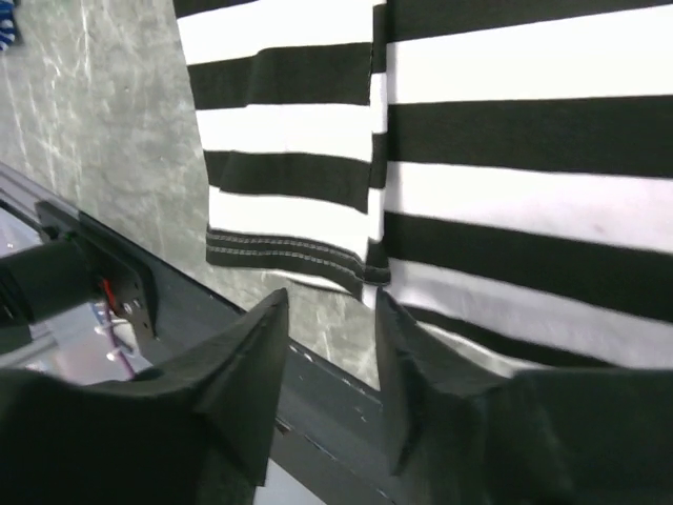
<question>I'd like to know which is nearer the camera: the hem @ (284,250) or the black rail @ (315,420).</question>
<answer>hem</answer>
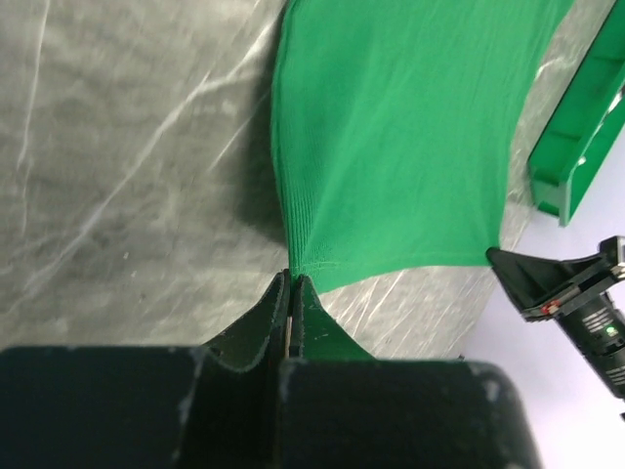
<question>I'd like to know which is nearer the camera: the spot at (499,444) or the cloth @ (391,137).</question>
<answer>spot at (499,444)</answer>
